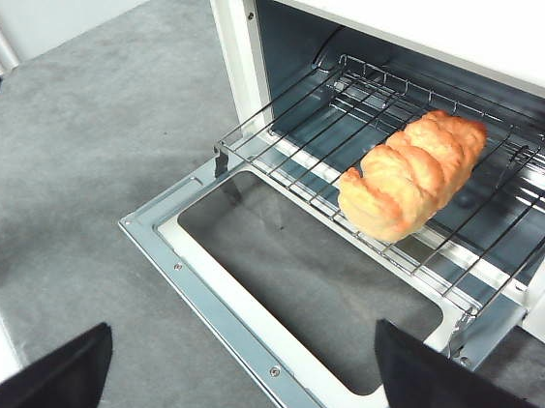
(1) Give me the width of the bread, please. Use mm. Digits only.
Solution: 58
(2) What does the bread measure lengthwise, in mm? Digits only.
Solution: 106
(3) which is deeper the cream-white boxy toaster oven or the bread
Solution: cream-white boxy toaster oven
